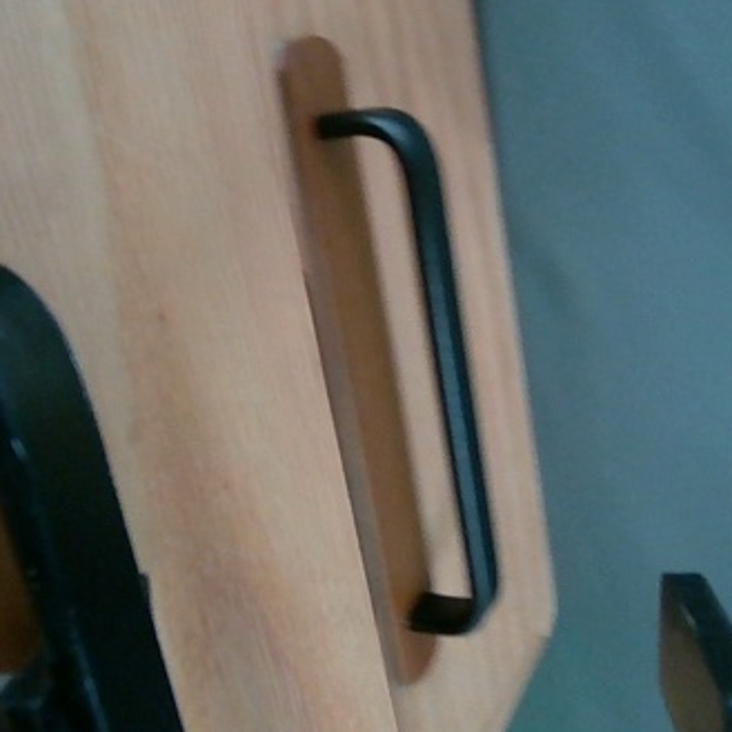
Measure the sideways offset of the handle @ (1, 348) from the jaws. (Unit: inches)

left 1.7

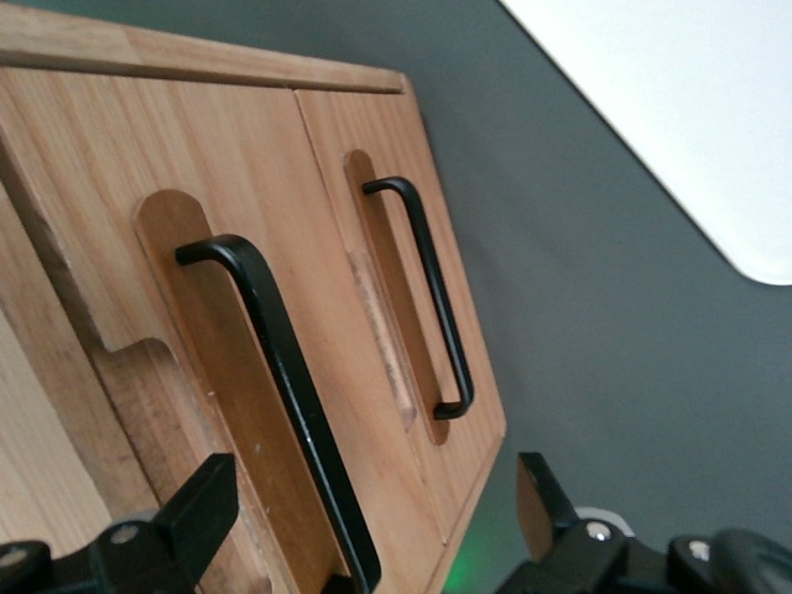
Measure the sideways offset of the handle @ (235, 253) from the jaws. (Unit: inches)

left 1.8

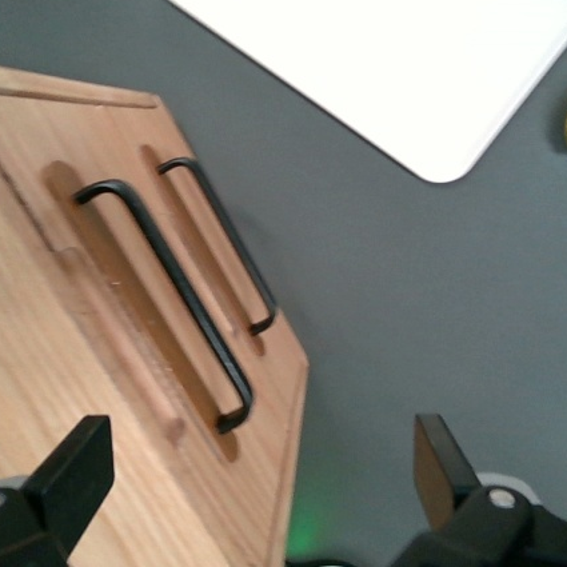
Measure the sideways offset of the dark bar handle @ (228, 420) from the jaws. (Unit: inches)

left 1.1

